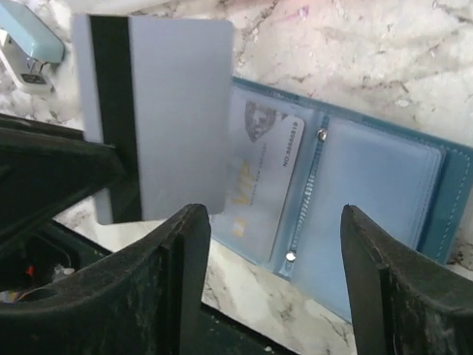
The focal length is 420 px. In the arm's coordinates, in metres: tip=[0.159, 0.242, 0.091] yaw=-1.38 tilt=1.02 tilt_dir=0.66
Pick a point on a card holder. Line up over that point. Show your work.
Card holder: at (372, 164)
Where the gripper would land: (371, 197)
Gap right in the image ≈ 0.006 m
Gap up in the image ≈ 0.017 m
Image right, in the arm's axes = (cos(yaw), sin(yaw)) = (cos(-1.38), sin(-1.38)) = (0.190, -0.982)
Image up, in the arm's axes = (-sin(yaw), cos(yaw)) = (0.982, 0.190)
Move = gap right × image right + gap up × image up = 0.006 × (0.190, -0.982) + 0.017 × (0.982, 0.190) = (0.018, -0.003) m
Goal = tip + move = (0.159, 0.242) + (0.018, -0.003) = (0.177, 0.239) m
Length of the move = √(0.018² + (-0.003)²) = 0.018 m
Lined up before moving (within 0.02 m)? 0.018 < 0.02, so yes
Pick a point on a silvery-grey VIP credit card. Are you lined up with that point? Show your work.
Silvery-grey VIP credit card: at (264, 130)
Where the gripper would land: (371, 197)
Gap right in the image ≈ -0.059 m
Gap up in the image ≈ 0.036 m
Image right, in the arm's axes = (cos(yaw), sin(yaw)) = (cos(-1.38), sin(-1.38)) = (0.190, -0.982)
Image up, in the arm's axes = (-sin(yaw), cos(yaw)) = (0.982, 0.190)
Move = gap right × image right + gap up × image up = -0.059 × (0.190, -0.982) + 0.036 × (0.982, 0.190) = (0.024, 0.065) m
Goal = tip + move = (0.159, 0.242) + (0.024, 0.065) = (0.183, 0.307) m
Length of the move = √(0.024² + 0.065²) = 0.069 m
Lined up (within 0.02 m)? 0.069 ≥ 0.02, so no
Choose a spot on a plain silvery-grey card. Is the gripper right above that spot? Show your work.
Plain silvery-grey card: at (153, 61)
Where the gripper would land: (371, 197)
Gap right in the image ≈ -0.036 m
Gap up in the image ≈ 0.055 m
Image right, in the arm's axes = (cos(yaw), sin(yaw)) = (cos(-1.38), sin(-1.38)) = (0.190, -0.982)
Image up, in the arm's axes = (-sin(yaw), cos(yaw)) = (0.982, 0.190)
Move = gap right × image right + gap up × image up = -0.036 × (0.190, -0.982) + 0.055 × (0.982, 0.190) = (0.047, 0.046) m
Goal = tip + move = (0.159, 0.242) + (0.047, 0.046) = (0.206, 0.288) m
Length of the move = √(0.047² + 0.046²) = 0.066 m
Lined up (within 0.02 m)? 0.066 ≥ 0.02, so no
